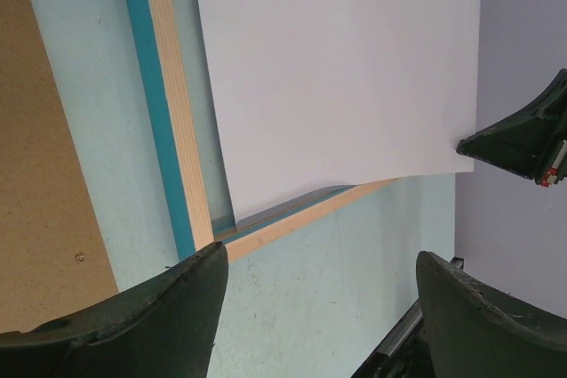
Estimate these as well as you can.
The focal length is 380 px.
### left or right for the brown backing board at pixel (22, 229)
Left.

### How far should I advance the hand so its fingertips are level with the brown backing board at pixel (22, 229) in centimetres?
2.6 centimetres.

